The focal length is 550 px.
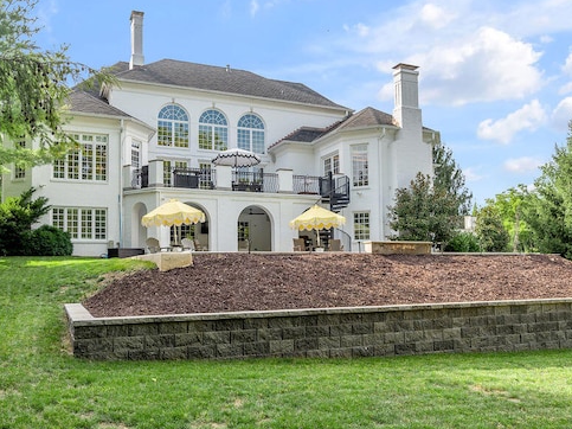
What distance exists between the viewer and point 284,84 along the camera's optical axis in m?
33.9

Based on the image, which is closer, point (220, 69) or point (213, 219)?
point (213, 219)

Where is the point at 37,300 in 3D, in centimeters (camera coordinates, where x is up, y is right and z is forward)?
(-179, -520, 1143)

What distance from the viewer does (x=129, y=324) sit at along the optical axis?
318 inches

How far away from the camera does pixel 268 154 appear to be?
96.7 feet

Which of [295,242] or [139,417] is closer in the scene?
[139,417]

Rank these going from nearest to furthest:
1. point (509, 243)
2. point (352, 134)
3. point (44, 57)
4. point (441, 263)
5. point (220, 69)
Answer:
point (44, 57) → point (441, 263) → point (352, 134) → point (220, 69) → point (509, 243)

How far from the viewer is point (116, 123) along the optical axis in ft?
77.6

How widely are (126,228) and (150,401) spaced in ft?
61.5

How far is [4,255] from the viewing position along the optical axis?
786 inches

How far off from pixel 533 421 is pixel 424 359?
3794 mm

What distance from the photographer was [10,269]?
15339mm

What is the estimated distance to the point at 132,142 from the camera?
24541 millimetres

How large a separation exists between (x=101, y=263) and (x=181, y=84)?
15.5m

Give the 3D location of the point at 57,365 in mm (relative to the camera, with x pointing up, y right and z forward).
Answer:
(-1990, -3017, 7238)

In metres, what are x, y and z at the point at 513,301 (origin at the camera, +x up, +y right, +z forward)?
(-1.78, 4.67, 11.28)

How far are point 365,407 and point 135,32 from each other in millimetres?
27743

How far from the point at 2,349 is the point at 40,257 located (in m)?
12.3

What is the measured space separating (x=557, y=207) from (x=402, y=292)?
12231 millimetres

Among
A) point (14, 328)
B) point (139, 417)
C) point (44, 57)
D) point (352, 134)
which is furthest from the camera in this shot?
point (352, 134)

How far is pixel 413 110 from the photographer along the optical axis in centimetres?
2658

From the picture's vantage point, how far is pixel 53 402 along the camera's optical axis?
18.7 feet

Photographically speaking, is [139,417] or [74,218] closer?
[139,417]
